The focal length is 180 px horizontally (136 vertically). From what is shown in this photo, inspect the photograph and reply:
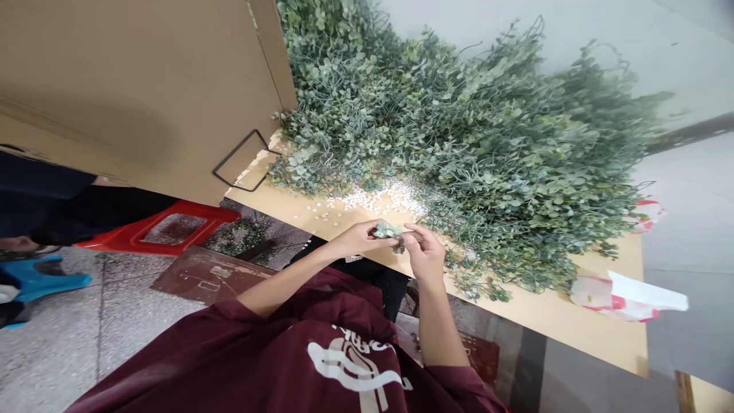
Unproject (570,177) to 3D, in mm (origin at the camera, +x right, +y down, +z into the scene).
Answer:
(356, -65, 305)

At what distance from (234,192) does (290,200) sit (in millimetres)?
125

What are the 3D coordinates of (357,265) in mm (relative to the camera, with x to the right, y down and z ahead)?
(-5, 239, 556)

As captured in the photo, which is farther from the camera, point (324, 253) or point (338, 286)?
point (338, 286)

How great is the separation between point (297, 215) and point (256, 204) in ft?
0.325

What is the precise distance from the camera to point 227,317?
28.6 centimetres

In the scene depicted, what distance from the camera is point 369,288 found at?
0.484m

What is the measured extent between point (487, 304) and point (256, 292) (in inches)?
19.68

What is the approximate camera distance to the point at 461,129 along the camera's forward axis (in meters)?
0.407

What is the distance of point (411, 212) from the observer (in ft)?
1.517

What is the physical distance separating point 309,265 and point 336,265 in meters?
0.249

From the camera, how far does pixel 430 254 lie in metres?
0.312

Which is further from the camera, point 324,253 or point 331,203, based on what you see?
point 331,203

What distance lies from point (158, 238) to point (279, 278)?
4.237ft

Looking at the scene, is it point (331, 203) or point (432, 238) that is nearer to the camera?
point (432, 238)

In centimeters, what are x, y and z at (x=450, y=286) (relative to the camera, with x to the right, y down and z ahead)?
(21.3, 24.4, 42.2)

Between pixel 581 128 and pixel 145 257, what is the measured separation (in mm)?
1829

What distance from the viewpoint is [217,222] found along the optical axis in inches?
39.24

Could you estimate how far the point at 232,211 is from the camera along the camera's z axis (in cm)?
108.8

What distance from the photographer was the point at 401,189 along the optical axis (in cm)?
47.6

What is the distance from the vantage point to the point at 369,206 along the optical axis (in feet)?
1.468
